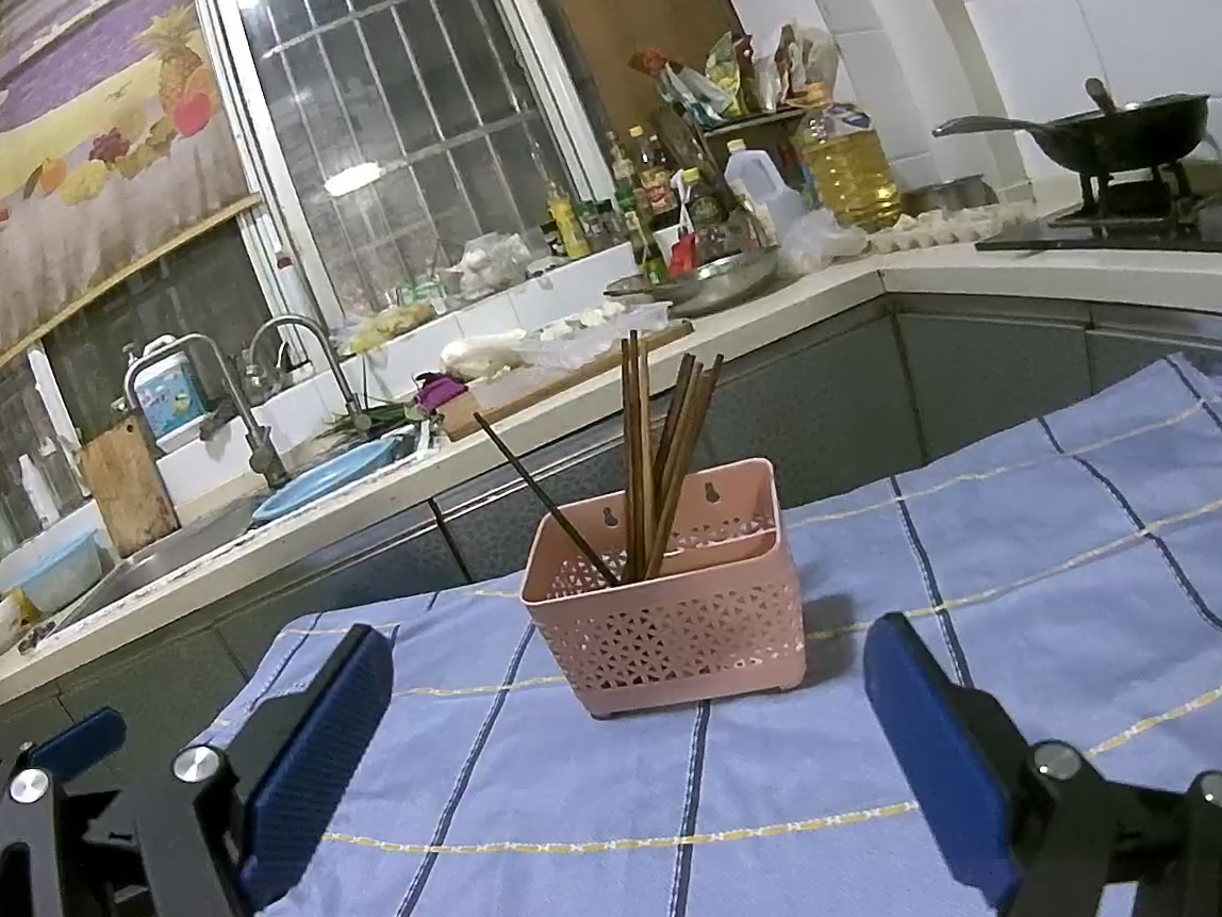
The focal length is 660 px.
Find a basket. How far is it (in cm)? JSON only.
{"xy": [671, 609], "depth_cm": 37.2}
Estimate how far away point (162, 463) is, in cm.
114.3
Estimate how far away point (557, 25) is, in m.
1.32
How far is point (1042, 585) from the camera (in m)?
0.36
